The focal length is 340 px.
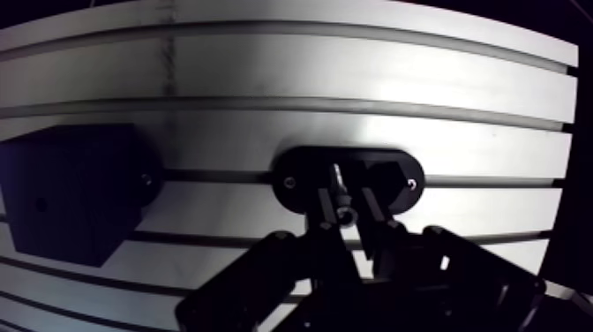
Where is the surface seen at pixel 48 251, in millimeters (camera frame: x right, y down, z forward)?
(-146, 51, 169)

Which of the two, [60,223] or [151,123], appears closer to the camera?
[60,223]

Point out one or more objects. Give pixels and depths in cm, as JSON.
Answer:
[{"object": "black oval plate", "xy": [394, 175], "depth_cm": 20.2}]

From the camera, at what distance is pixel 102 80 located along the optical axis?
8.27 inches

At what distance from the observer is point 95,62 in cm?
20.7

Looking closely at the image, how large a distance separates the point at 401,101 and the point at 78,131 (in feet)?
0.705

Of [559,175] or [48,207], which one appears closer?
[48,207]

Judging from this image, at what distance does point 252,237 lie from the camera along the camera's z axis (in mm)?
246

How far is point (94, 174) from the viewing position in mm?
169

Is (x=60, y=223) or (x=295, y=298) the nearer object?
(x=60, y=223)

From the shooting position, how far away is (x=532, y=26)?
0.198m

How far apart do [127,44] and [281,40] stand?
10.6 centimetres

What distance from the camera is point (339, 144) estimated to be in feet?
0.727

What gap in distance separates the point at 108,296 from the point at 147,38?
0.720 ft

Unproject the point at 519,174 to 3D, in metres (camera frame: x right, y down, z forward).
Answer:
(0.190, 0.004, 0.226)

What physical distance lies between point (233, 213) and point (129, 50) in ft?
0.446

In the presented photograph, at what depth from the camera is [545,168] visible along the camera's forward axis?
224 millimetres

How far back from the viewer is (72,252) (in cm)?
16.8
